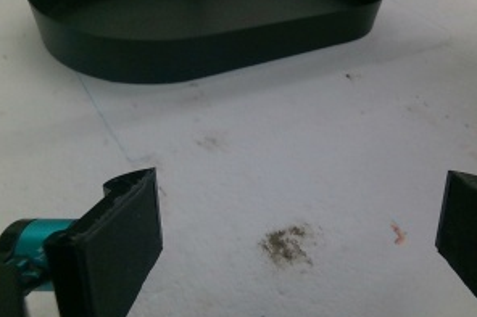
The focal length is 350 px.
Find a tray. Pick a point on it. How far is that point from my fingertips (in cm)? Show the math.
Where the fingertips would meet: pixel (294, 193), depth: about 11.4 cm
Tray: pixel (157, 29), depth: about 27.0 cm
Ahead = object depth - fingertip depth = 27.0 - 11.4 = 15.6 cm
Right of the fingertips: about -9.3 cm
Down from the fingertips: about -11.7 cm
Straight-line distance = sqrt(ahead^2 + right^2 + down^2) = sqrt(15.6^2 + (-9.3)^2 + (-11.7)^2) = 21.6 cm
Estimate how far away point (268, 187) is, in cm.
17.8
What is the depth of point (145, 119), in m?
0.200
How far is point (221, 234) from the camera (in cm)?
15.6
